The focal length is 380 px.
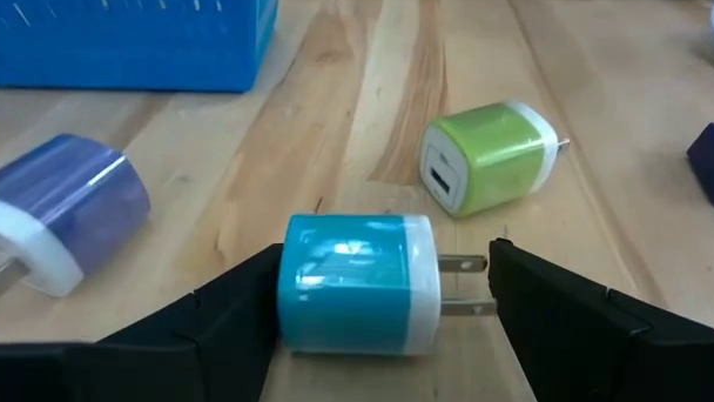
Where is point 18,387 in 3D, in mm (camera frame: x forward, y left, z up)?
(35, 31, -17)

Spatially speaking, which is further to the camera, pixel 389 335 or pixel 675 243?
pixel 675 243

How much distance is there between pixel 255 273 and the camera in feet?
0.278

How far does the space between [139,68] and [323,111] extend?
0.083 meters

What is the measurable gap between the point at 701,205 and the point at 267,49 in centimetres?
21.6

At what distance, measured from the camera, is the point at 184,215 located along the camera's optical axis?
0.422 ft

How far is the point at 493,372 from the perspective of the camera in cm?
9.6

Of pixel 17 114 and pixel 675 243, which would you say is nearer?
pixel 675 243

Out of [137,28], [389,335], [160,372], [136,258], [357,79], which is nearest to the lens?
[160,372]

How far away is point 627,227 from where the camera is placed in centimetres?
13.2

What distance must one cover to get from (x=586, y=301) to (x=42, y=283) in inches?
5.04

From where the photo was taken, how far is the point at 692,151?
157 mm

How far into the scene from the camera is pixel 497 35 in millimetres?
247

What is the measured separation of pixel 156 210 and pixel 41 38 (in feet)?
0.316

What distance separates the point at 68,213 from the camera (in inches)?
3.79

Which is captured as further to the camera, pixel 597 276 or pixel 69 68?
pixel 69 68

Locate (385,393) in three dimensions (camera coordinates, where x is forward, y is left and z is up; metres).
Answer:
(0.092, -0.007, -0.046)

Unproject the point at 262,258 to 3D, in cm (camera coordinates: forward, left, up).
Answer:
(9.4, 2.3, -1.4)

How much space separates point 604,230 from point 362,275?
9.8cm

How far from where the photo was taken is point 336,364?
96 millimetres

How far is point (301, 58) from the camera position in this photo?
0.214 m

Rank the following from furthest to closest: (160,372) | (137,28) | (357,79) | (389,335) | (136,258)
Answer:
(357,79) → (137,28) → (136,258) → (389,335) → (160,372)

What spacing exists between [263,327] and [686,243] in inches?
5.49
